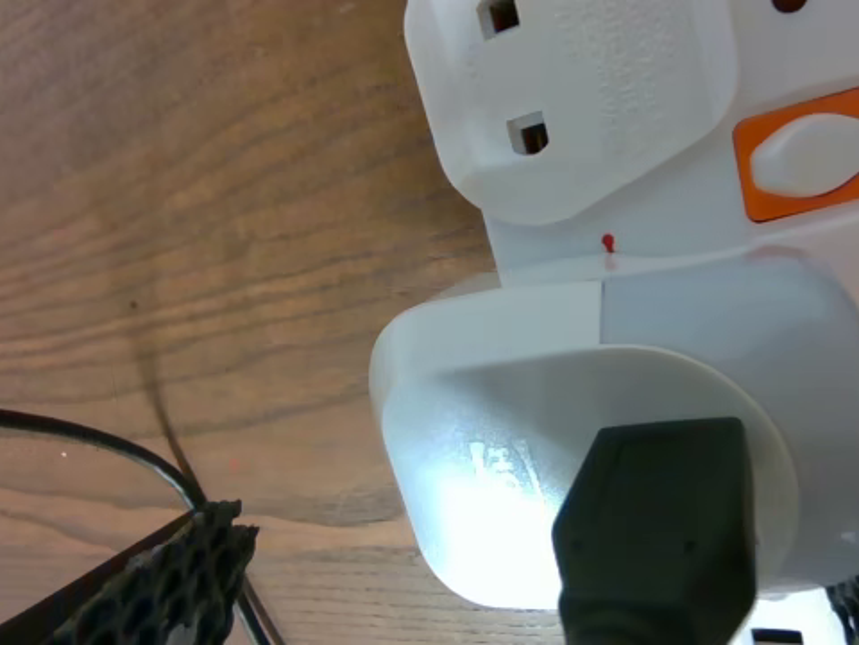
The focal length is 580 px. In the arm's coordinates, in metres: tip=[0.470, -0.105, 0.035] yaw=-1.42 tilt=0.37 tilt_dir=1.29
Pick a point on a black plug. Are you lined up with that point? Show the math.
Black plug: pixel (652, 531)
Spot straight below the gripper: (505, 533)
Offset right in the image ≈ 0.025 m
Offset up in the image ≈ 0.030 m
Image right, in the arm's axes = (cos(yaw), sin(yaw)) = (cos(-1.42), sin(-1.42)) = (0.150, -0.989)
Image up, in the arm's axes = (-sin(yaw), cos(yaw)) = (0.989, 0.150)
Move = offset right × image right + offset up × image up = 0.025 × (0.150, -0.989) + 0.030 × (0.989, 0.150) = (0.033, -0.020) m
New position = tip + move = (0.470, -0.105) + (0.033, -0.020) = (0.503, -0.125) m
Distance to move = √(0.033² + (-0.020)²) = 0.039 m
Lined up (within 0.02 m)? 0.039 ≥ 0.02, so no
